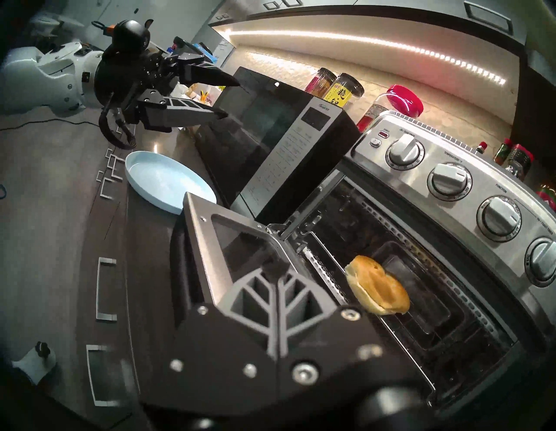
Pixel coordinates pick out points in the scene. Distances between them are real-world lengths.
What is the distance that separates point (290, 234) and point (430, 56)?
0.629 m

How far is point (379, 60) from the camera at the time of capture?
69.6cm

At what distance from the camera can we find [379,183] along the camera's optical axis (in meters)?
0.288

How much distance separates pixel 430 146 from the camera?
24.9 cm

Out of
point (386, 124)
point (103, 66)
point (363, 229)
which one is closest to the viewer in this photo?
point (103, 66)

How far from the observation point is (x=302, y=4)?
645mm

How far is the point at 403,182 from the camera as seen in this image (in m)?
0.258

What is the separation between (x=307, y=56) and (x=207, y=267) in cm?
132.5

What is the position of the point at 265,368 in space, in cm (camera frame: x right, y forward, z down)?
(-0.3, 5.2, 4.2)

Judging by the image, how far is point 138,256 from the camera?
0.774ft

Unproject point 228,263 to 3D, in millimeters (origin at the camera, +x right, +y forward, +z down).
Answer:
(-49, 220, 56)

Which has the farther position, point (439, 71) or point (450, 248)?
point (439, 71)

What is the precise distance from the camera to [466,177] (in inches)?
8.13

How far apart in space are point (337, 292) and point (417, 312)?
27.2 centimetres

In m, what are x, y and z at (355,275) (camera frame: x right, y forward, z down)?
(0.099, 0.254, 0.080)

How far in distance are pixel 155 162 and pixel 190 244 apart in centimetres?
28.5

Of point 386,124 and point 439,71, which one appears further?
point 439,71

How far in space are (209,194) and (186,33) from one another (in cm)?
447.3

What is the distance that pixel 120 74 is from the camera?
20.7cm

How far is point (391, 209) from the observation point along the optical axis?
27.5 centimetres

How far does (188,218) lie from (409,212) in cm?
27.1

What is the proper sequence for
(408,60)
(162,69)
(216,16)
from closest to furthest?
(162,69) < (408,60) < (216,16)

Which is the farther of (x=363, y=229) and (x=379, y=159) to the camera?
(x=363, y=229)
